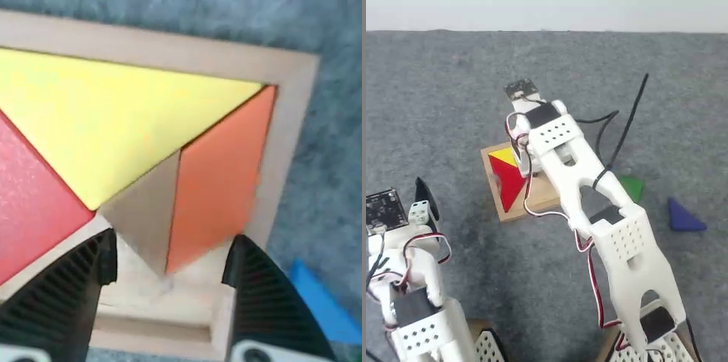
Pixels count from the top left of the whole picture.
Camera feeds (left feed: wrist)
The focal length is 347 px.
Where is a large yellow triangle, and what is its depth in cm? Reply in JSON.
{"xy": [106, 117], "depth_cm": 11.0}
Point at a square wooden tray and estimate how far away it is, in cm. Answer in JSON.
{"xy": [122, 44], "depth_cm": 10.3}
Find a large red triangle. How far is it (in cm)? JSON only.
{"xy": [7, 193], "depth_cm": 12.0}
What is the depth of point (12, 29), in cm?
10.2
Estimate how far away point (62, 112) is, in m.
0.11
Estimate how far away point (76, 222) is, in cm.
12.3
